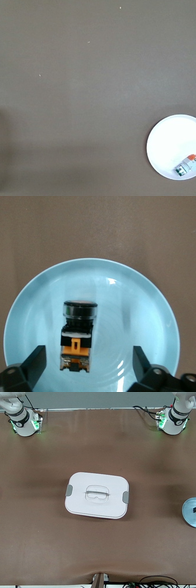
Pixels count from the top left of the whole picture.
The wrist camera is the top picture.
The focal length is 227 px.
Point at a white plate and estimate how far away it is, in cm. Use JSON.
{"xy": [169, 140], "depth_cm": 64.0}
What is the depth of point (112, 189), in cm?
65.8
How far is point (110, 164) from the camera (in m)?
0.65
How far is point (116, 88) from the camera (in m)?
0.64
